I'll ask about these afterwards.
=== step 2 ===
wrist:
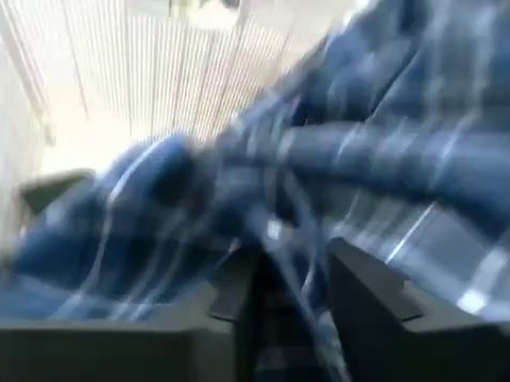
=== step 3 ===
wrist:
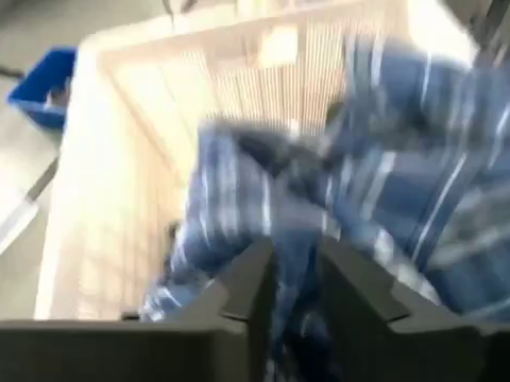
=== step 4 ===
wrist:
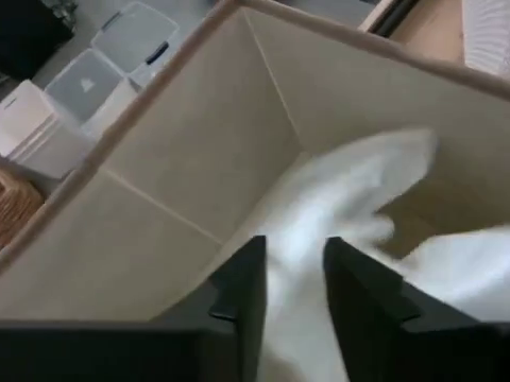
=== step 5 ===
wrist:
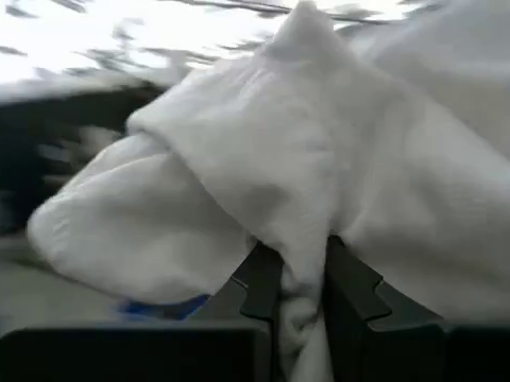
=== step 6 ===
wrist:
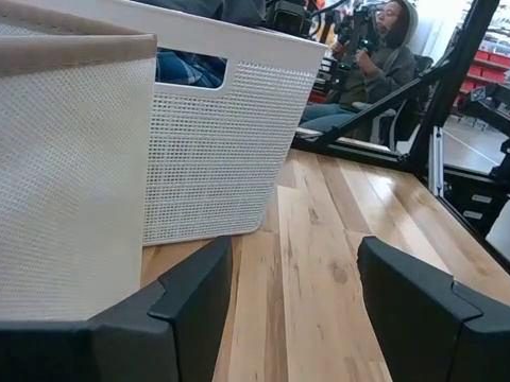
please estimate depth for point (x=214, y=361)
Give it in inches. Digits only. 3.3
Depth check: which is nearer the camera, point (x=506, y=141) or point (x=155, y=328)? point (x=155, y=328)
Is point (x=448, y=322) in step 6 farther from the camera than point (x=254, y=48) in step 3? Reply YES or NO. NO.
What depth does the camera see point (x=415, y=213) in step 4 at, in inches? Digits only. 12.4
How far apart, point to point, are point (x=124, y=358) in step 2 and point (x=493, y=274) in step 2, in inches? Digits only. 4.4
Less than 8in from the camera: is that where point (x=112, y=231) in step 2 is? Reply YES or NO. YES.
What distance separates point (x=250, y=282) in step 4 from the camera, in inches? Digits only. 2.9
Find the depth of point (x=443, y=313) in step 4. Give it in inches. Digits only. 2.3
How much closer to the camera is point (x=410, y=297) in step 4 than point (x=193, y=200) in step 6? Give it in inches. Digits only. 11.3
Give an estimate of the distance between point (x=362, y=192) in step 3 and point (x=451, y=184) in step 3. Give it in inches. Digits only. 1.3
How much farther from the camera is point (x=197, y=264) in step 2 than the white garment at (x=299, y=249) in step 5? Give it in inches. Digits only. 0.9
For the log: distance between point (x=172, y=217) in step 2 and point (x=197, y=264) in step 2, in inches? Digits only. 0.7
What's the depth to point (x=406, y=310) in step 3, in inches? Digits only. 2.4
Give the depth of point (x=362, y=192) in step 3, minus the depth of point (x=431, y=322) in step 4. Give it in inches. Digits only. 2.7
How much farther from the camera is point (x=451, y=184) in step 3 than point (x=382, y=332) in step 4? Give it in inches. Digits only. 2.3
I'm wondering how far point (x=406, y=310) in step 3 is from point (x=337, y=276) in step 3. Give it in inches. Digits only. 0.8
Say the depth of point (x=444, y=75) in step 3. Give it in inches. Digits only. 5.4
